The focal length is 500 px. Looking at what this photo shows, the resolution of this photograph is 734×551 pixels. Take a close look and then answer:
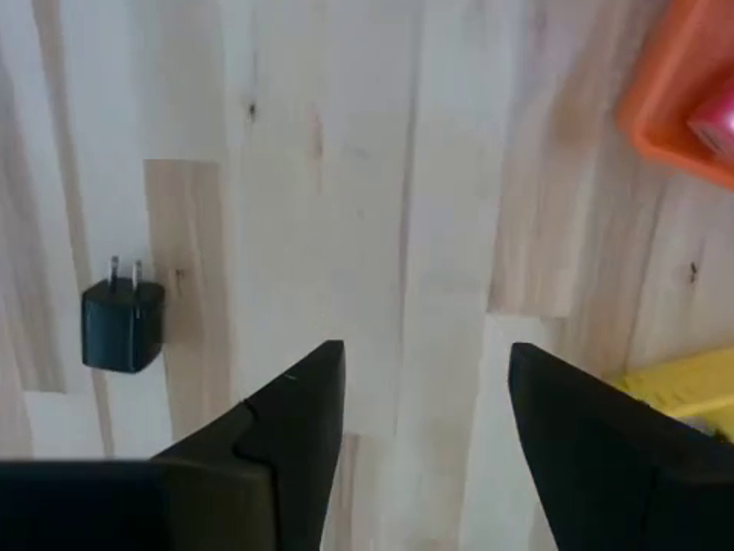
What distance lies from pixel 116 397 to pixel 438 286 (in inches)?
7.77

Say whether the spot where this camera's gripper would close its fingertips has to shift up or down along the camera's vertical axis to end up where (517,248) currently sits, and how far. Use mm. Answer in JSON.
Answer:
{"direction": "up", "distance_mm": 33}

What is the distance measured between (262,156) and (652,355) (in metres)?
0.229

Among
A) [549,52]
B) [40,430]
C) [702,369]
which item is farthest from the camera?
[40,430]

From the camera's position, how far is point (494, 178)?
240mm

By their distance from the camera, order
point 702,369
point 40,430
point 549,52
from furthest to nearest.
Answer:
point 40,430, point 702,369, point 549,52

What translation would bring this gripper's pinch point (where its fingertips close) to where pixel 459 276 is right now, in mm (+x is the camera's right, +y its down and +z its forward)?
(34, -19, 147)

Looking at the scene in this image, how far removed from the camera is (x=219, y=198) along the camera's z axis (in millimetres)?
253

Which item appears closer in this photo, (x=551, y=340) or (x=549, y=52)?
(x=549, y=52)

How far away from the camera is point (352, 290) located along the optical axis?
0.262 metres

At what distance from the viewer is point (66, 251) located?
0.267 m

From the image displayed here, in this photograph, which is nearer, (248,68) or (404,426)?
(248,68)

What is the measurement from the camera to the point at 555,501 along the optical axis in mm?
81

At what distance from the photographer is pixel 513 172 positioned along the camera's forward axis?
9.38 inches

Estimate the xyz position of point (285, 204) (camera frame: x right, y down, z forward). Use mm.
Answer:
(-41, -36, 251)

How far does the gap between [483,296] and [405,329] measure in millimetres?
45

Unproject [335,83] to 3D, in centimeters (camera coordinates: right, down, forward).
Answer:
(-1.4, -9.0, 23.3)

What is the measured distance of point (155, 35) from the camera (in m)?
0.232

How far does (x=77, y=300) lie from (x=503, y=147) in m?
0.240

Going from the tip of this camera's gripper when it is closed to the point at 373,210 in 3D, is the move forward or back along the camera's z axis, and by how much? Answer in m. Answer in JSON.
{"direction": "forward", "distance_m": 0.140}

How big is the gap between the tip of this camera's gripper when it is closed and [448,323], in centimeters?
15.8

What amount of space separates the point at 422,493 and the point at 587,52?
0.254m

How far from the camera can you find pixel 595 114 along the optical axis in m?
0.228

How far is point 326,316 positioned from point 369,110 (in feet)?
0.352

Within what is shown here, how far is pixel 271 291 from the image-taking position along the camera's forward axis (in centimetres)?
26.6

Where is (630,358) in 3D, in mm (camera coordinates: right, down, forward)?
(143, 45, 263)
